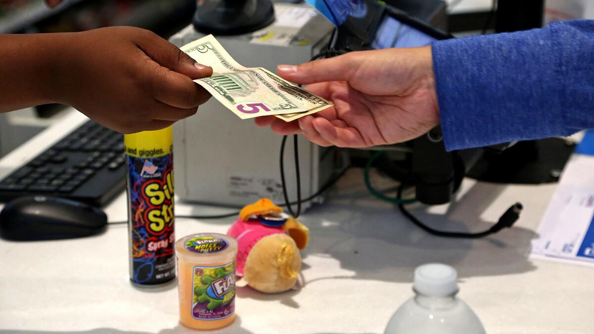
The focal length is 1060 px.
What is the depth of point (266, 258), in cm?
102.4
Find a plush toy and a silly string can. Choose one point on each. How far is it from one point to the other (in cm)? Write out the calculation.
Plush toy: at (268, 247), depth ≈ 102.5 cm
Silly string can: at (151, 206), depth ≈ 101.6 cm
Gap in the image plane ≈ 11.9 cm
Depth gap = 102.5 − 101.6 = 0.9 cm
Total distance = √(gap in the image plane² + depth gap²) = √(11.9² + 0.9²) = 11.9 cm
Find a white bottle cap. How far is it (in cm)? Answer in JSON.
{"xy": [435, 280], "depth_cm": 81.7}
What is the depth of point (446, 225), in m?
1.210
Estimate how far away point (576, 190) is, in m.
1.297
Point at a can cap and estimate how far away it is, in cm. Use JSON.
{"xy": [206, 248], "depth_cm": 96.7}
